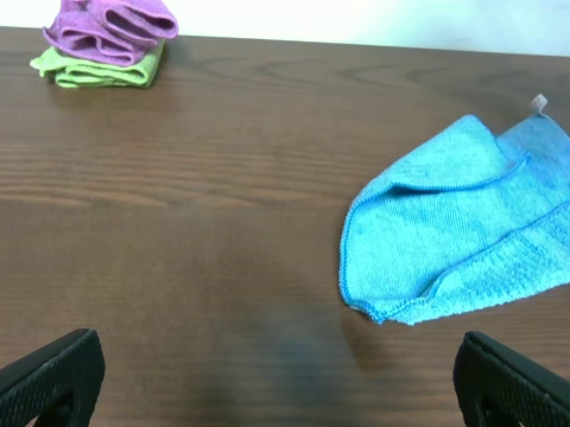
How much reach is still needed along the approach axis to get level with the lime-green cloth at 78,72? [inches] The lime-green cloth at 78,72: 14.6 inches.
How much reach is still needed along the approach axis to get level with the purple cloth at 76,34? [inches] The purple cloth at 76,34: 14.3 inches.
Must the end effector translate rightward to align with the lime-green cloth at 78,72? no
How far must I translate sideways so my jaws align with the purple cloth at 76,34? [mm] I'd say 206 millimetres left.
